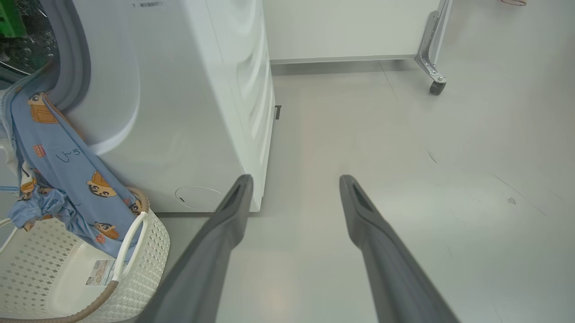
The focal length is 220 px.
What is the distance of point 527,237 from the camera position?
1.494 ft

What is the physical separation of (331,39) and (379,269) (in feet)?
3.297

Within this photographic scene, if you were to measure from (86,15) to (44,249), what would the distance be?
0.505 meters

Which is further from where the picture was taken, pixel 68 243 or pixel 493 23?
pixel 493 23

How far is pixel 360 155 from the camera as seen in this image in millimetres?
661

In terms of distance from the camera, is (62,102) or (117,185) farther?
(117,185)

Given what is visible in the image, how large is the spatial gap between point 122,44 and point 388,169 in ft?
2.034

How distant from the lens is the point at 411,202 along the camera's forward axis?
54.0 cm

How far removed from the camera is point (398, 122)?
2.445 ft

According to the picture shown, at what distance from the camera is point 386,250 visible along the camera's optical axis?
7.1 centimetres

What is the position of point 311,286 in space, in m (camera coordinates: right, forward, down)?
(0.052, 0.436, 0.216)

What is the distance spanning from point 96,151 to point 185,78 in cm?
24.3

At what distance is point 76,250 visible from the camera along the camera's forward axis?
506mm

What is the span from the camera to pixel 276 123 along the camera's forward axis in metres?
0.807

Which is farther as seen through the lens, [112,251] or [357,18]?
[357,18]

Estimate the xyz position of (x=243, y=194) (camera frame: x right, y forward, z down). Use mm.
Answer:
(-18, 95, 7)

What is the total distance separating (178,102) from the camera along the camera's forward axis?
287mm

